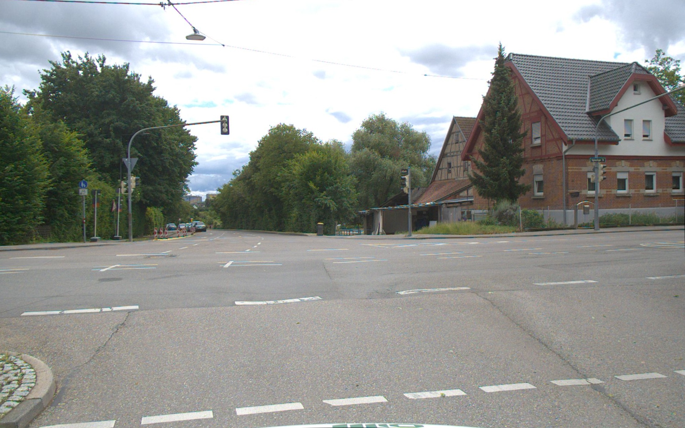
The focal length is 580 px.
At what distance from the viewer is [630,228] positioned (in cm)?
2866

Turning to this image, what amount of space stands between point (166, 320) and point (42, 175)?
76.2 ft

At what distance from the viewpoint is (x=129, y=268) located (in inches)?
558

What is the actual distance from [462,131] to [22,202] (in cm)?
4125

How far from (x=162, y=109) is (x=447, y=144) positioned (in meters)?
29.5

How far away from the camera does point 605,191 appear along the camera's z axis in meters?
33.4

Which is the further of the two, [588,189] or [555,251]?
[588,189]

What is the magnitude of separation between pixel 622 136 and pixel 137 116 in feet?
119

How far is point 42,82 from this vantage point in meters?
47.1

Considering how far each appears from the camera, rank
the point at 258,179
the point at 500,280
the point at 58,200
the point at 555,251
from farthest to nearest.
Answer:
the point at 258,179 → the point at 58,200 → the point at 555,251 → the point at 500,280

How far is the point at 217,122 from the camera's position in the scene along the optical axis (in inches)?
1230

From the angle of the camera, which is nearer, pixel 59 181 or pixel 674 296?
pixel 674 296

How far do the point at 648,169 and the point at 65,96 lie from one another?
42.3m

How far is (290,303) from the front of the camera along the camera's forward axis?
9369 millimetres

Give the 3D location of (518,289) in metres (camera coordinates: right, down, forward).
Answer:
(3.14, 1.39, 10.61)

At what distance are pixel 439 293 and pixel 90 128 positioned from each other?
4249cm

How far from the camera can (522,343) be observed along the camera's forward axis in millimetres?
6432

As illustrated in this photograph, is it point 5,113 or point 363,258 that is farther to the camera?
point 5,113

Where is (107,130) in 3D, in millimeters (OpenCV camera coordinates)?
(-19389, -6204, 46472)

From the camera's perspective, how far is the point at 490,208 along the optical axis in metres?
35.9

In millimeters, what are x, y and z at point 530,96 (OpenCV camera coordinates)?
(11233, -6700, 35543)

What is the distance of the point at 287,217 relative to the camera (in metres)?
70.6

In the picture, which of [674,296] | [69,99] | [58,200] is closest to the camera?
[674,296]
